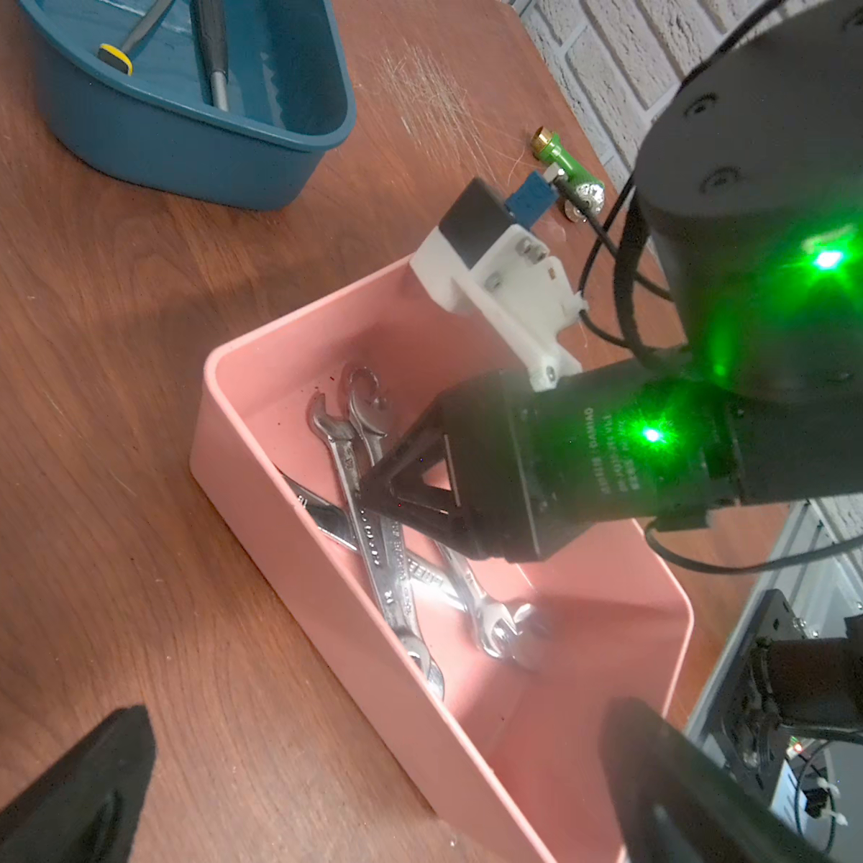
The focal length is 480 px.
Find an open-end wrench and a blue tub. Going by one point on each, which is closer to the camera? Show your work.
Open-end wrench: at (390, 582), depth: about 25.6 cm
Blue tub: at (141, 127), depth: about 22.7 cm
Depths: 22.7 < 25.6
Closer to the camera: blue tub
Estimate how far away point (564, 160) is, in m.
0.52
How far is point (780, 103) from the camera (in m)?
0.10
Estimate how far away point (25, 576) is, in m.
0.18
